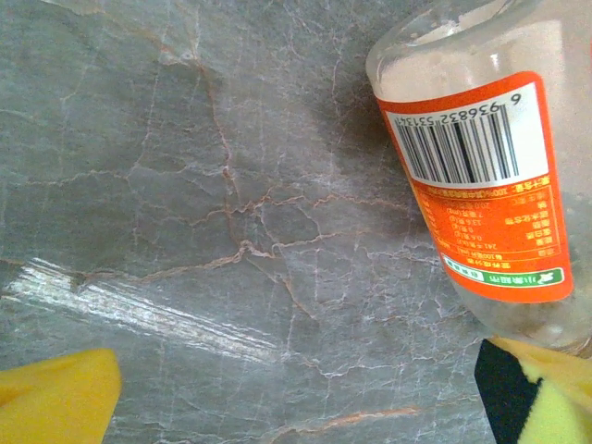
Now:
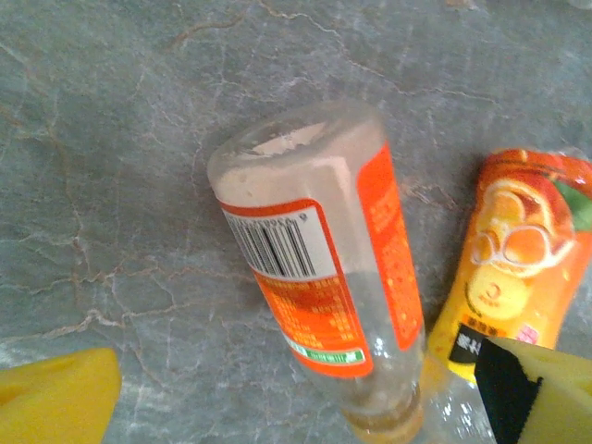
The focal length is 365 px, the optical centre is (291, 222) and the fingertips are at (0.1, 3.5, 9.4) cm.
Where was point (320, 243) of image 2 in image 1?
[533, 131]
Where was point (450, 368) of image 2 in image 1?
out of view
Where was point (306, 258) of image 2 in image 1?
[510, 154]
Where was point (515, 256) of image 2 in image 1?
out of view
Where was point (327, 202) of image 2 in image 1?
[550, 74]
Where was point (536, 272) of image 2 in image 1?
out of view
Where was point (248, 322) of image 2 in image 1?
[393, 252]
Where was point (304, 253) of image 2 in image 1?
[509, 148]
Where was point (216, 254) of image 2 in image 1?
[360, 179]
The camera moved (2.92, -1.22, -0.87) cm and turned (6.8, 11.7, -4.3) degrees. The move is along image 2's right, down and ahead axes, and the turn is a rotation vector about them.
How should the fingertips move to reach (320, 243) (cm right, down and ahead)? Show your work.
Match in image 1: (533, 131)
Lens distortion: small
With the camera's turn undone = (533, 131) rotated by (-6.8, -11.7, 4.3) degrees = (438, 196)
Shift in x = 438 − 320 = 118 px
Pixels from centre = 438 − 291 = 147 px
Depth = (focal length × move right − pixels from centre × move ahead) ÷ shift = (365 × 2.92 − 147 × (-0.87)) ÷ 118 = (1065.8 − (-127.89)) ÷ 118 = 1193.69 ÷ 118 = 10.1 cm
Right of the camera = (x − centre x) × depth ÷ focal length = (320 − 291) × 10.1 ÷ 365 = 0.8 cm
Down from the camera = (y − centre y) × depth ÷ focal length = (243 − 222) × 10.1 ÷ 365 = 0.6 cm
From the fingertips = (right, down, depth) − fingertips = (0.8, 0.6, 10.1) − (0.1, 3.5, 9.4) = (0.7, -2.9, 0.7) cm
Is that point where the fingertips would close? no
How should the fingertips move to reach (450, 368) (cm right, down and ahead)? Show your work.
Match in image 1: out of view, so can't triangulate
Estimated depth ≈ 19.4 cm
Right of the camera ≈ 8.6 cm
Down from the camera ≈ 7.8 cm
From the fingertips = (right, down, depth) − fingertips = (8.6, 7.8, 19.4) − (0.1, 3.5, 9.4) = (8.5, 4.3, 10.0) cm
Is that point where the fingertips would close? no
